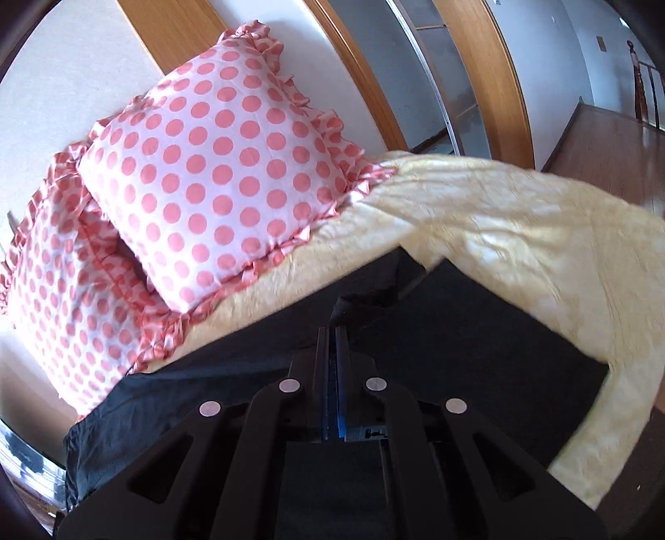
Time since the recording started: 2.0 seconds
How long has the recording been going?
2.0 seconds

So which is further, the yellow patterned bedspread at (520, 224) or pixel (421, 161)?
That's pixel (421, 161).

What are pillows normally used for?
Resting your head on

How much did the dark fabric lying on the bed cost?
The photo doesn't show what it cost, so I can't tell.

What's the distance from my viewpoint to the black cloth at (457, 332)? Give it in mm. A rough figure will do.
Close to 160mm.

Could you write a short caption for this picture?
A gripper reaches over a black cloth on a bed with frilly polka-dot pillows.

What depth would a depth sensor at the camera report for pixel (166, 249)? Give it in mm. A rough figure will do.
It's about 322mm away.

